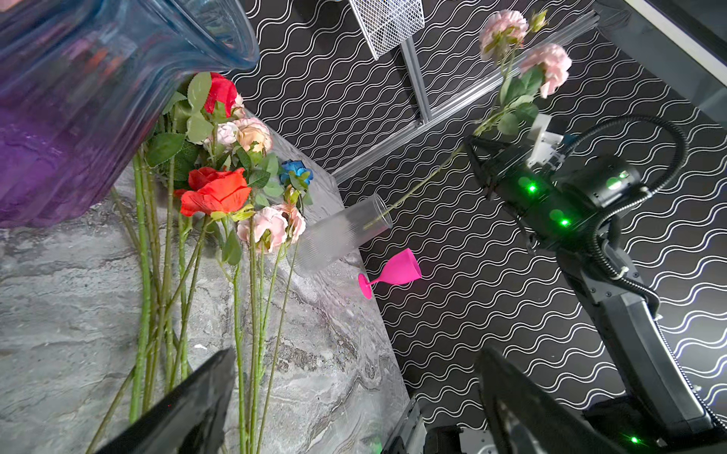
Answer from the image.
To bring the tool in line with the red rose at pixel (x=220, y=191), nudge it left.
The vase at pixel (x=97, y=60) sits 0.196 metres from the gripper's fingertips.
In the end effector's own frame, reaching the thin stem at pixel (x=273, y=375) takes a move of 0.111 metres left, 0.252 metres down and 0.155 metres forward.
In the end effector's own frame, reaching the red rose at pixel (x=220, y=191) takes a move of 0.152 metres left, 0.022 metres down and 0.209 metres forward.
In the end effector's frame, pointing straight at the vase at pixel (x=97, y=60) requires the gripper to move up.
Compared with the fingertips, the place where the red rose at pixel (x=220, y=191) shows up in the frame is higher.
